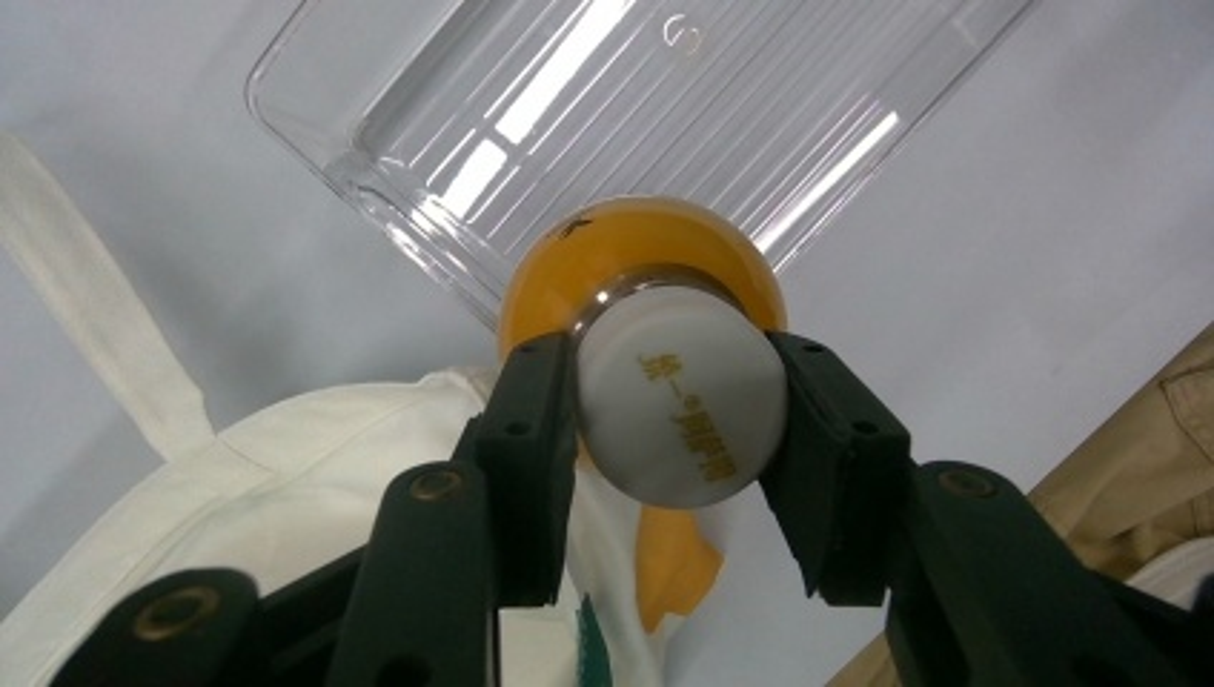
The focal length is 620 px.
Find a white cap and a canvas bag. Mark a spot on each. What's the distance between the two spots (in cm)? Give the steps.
White cap: pixel (680, 370), depth ≈ 8.9 cm
Canvas bag: pixel (256, 505), depth ≈ 24.6 cm
Offset in the image plane ≈ 16.2 cm
Depth offset = 24.6 − 8.9 = 15.7 cm
Distance = √(offset in the image plane² + depth offset²) = √(16.2² + 15.7²) = 22.6 cm
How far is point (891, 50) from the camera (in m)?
0.257
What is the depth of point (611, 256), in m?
0.125
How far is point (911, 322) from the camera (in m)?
0.278
